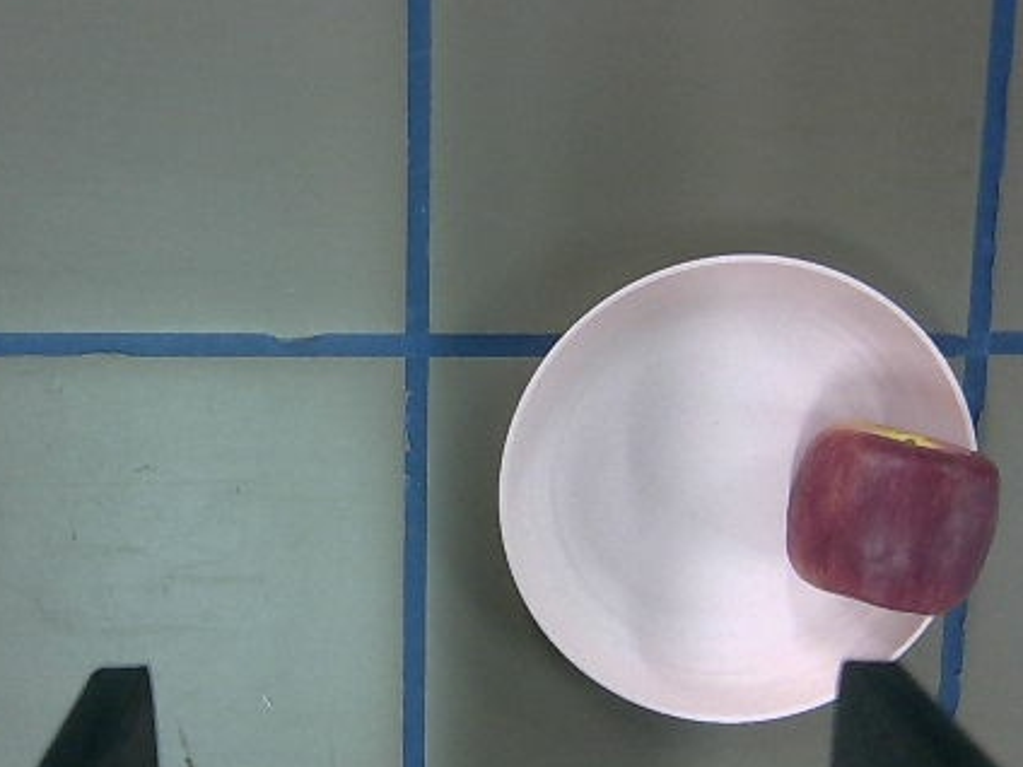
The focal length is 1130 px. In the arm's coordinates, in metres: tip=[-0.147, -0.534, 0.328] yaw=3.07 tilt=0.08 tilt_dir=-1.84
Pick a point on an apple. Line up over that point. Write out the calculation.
Apple: at (891, 507)
Going straight down, the gripper lands at: (444, 412)
Error right in the picture ≈ 0.163 m
Error up in the picture ≈ -0.030 m
Picture right, in the arm's axes = (cos(yaw), sin(yaw)) = (cos(3.07), sin(3.07)) = (-0.997, 0.072)
Picture up, in the arm's axes = (-sin(yaw), cos(yaw)) = (-0.072, -0.997)
Move = error right × picture right + error up × picture up = 0.163 × (-0.997, 0.072) + (-0.030) × (-0.072, -0.997) = (-0.160, 0.042) m
New position = tip + move = (-0.147, -0.534) + (-0.160, 0.042) = (-0.307, -0.492) m
Distance to move = √((-0.160)² + 0.042²) = 0.165 m
Already lined up (within 0.02 m)? 0.165 ≥ 0.02, so no
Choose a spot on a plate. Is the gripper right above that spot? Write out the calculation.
Plate: at (662, 430)
Going straight down, the gripper lands at: (444, 412)
Error right in the picture ≈ 0.093 m
Error up in the picture ≈ -0.009 m
Picture right, in the arm's axes = (cos(yaw), sin(yaw)) = (cos(3.07), sin(3.07)) = (-0.997, 0.072)
Picture up, in the arm's axes = (-sin(yaw), cos(yaw)) = (-0.072, -0.997)
Move = error right × picture right + error up × picture up = 0.093 × (-0.997, 0.072) + (-0.009) × (-0.072, -0.997) = (-0.092, 0.016) m
New position = tip + move = (-0.147, -0.534) + (-0.092, 0.016) = (-0.239, -0.518) m
Distance to move = √((-0.092)² + 0.016²) = 0.093 m
Lined up (within 0.02 m)? 0.093 ≥ 0.02, so no
